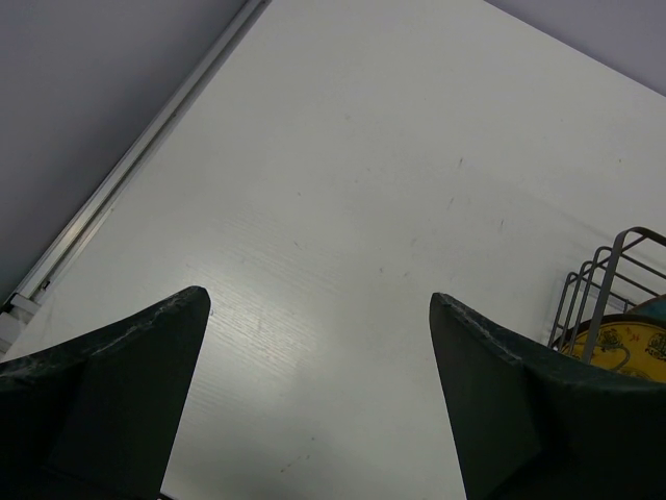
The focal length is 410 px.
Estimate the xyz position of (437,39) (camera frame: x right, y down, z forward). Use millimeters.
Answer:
(136, -279, 527)

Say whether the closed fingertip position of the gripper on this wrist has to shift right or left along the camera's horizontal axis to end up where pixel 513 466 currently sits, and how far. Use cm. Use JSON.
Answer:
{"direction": "right", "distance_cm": 4.2}

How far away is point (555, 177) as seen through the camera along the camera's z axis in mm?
495

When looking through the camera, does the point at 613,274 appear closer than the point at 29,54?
No

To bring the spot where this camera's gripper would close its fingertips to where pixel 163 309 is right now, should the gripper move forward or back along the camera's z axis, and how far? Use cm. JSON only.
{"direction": "back", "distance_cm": 3.2}

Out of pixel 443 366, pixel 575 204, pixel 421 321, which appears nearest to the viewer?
pixel 443 366

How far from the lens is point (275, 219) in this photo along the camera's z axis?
1.374 ft

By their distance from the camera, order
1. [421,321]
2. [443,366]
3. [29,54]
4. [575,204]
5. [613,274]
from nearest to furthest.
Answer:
[443,366]
[29,54]
[613,274]
[421,321]
[575,204]

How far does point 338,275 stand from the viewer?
0.413 metres

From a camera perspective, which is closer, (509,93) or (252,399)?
(252,399)

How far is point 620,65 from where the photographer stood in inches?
22.24

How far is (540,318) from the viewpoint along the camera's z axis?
43.7 cm

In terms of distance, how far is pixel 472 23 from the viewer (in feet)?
1.790

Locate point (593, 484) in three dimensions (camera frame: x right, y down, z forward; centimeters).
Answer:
(3.9, 3.5, 6.0)

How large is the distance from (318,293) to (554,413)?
343 millimetres

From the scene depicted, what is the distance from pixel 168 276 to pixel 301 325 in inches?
5.28

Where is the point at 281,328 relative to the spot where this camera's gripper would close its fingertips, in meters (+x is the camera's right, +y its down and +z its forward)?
(-0.043, 0.054, 0.239)

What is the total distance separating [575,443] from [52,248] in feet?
1.458

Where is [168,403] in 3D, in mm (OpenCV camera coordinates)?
(-47, 43, 116)

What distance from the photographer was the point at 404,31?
521 mm

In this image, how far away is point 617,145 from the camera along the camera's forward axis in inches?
20.76

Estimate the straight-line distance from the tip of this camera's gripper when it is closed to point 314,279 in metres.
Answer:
0.258

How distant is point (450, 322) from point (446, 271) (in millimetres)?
322

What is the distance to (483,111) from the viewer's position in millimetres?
504

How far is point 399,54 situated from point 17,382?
1.760 ft

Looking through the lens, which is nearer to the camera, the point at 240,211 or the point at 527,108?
the point at 240,211

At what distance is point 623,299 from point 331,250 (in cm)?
33.7
